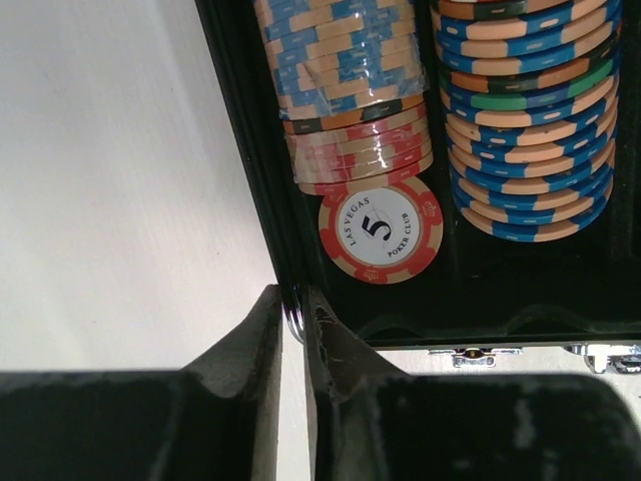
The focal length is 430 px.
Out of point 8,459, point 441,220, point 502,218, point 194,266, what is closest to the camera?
point 8,459

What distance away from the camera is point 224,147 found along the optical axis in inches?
6.50

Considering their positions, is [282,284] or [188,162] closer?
[282,284]

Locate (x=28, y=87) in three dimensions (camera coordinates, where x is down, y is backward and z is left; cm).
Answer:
(-6.4, -17.2, 12.2)

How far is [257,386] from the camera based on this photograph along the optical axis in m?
0.063

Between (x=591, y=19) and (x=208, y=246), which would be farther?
(x=208, y=246)

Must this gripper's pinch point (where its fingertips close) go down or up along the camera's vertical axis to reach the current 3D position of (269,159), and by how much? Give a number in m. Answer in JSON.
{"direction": "up", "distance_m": 0.043}

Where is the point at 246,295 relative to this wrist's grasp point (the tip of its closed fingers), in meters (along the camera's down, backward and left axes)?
(0.006, -0.044, 0.024)

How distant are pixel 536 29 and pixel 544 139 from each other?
0.077 ft

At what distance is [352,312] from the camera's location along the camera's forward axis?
14.7cm

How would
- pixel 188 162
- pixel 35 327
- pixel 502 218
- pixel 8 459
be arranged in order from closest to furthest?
pixel 8 459 < pixel 502 218 < pixel 188 162 < pixel 35 327

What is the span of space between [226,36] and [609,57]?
0.302 ft

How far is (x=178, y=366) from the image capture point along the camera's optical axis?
8.79 inches

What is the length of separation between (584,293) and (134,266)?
0.180 meters

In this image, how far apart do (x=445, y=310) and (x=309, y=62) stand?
3.32 inches

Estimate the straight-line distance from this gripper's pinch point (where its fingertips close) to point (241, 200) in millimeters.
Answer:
48

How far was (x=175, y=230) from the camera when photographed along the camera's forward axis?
0.613 feet

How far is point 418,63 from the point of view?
10.4 centimetres

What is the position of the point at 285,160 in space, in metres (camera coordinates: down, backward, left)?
(-0.025, -0.136, 0.011)

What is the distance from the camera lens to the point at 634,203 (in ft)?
0.448

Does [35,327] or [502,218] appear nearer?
[502,218]

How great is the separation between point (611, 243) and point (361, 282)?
0.076 m

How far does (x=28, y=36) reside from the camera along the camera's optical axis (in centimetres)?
16.2

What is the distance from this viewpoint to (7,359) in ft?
0.840

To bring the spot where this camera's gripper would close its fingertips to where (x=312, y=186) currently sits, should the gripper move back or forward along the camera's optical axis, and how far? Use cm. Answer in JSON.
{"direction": "back", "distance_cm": 3.1}

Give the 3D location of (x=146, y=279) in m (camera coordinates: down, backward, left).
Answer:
(0.019, -0.203, 0.084)

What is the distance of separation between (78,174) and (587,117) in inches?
7.41
